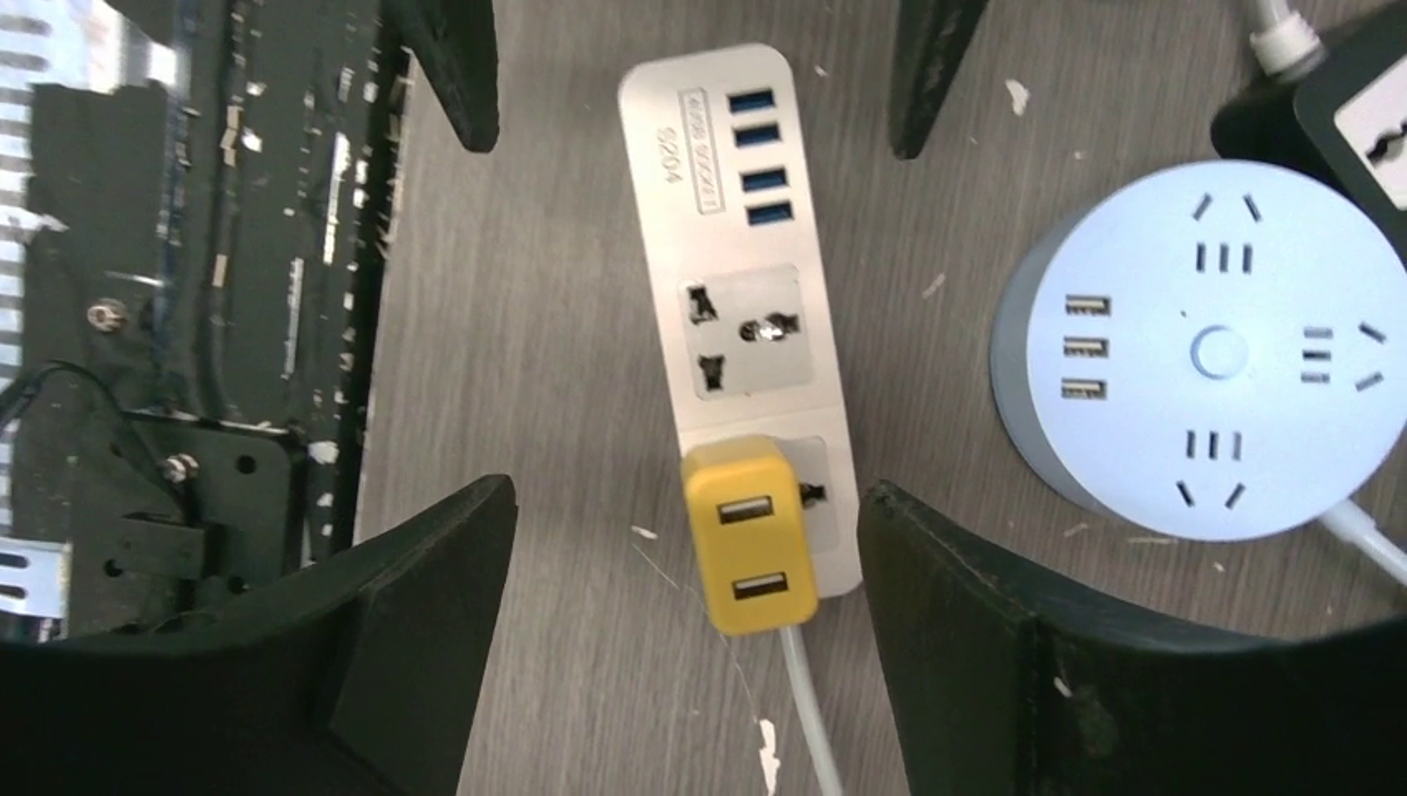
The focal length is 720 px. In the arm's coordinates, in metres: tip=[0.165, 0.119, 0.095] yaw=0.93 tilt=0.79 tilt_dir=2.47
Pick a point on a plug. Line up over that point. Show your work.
Plug: at (740, 476)
Going straight down, the gripper lands at: (678, 481)
Gap right in the picture ≈ 0.014 m
Gap up in the picture ≈ 0.002 m
Picture right, in the arm's axes = (cos(yaw), sin(yaw)) = (cos(0.93), sin(0.93)) = (0.598, 0.802)
Picture up, in the arm's axes = (-sin(yaw), cos(yaw)) = (-0.802, 0.598)
Move = gap right × picture right + gap up × picture up = 0.014 × (0.598, 0.802) + 0.002 × (-0.802, 0.598) = (0.007, 0.012) m
Goal = tip + move = (0.165, 0.119) + (0.007, 0.012) = (0.172, 0.131) m
Distance to move = √(0.007² + 0.012²) = 0.014 m
Lined up to begin with (within 0.02 m)? 0.014 < 0.02, so yes
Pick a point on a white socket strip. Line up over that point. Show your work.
White socket strip: at (710, 120)
Going straight down, the gripper lands at: (678, 481)
Gap right in the picture ≈ 0.010 m
Gap up in the picture ≈ 0.092 m
Picture right, in the arm's axes = (cos(yaw), sin(yaw)) = (cos(0.93), sin(0.93)) = (0.598, 0.802)
Picture up, in the arm's axes = (-sin(yaw), cos(yaw)) = (-0.802, 0.598)
Move = gap right × picture right + gap up × picture up = 0.010 × (0.598, 0.802) + 0.092 × (-0.802, 0.598) = (-0.068, 0.063) m
Goal = tip + move = (0.165, 0.119) + (-0.068, 0.063) = (0.097, 0.182) m
Distance to move = √((-0.068)² + 0.063²) = 0.093 m
Lined up to begin with (within 0.02 m)? 0.093 ≥ 0.02, so no
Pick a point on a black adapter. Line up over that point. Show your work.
Black adapter: at (1321, 123)
Going straight down, the gripper lands at: (678, 481)
Gap right in the picture ≈ 0.177 m
Gap up in the picture ≈ 0.092 m
Picture right, in the arm's axes = (cos(yaw), sin(yaw)) = (cos(0.93), sin(0.93)) = (0.598, 0.802)
Picture up, in the arm's axes = (-sin(yaw), cos(yaw)) = (-0.802, 0.598)
Move = gap right × picture right + gap up × picture up = 0.177 × (0.598, 0.802) + 0.092 × (-0.802, 0.598) = (0.032, 0.197) m
Goal = tip + move = (0.165, 0.119) + (0.032, 0.197) = (0.197, 0.316) m
Distance to move = √(0.032² + 0.197²) = 0.200 m
Lined up to begin with (within 0.02 m)? 0.200 ≥ 0.02, so no
